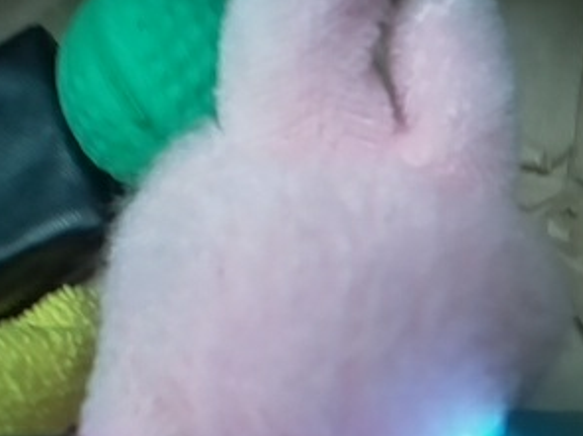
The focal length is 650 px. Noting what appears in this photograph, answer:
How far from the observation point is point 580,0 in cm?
14.2

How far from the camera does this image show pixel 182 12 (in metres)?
0.11

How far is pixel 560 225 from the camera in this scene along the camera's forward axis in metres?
0.14

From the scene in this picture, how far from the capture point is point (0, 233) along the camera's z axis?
0.385ft

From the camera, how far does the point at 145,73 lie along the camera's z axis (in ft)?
0.34

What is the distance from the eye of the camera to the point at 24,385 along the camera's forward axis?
0.350 feet

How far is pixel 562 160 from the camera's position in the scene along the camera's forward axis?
0.14 meters

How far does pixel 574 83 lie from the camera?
140 millimetres

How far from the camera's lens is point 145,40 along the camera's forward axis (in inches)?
4.15
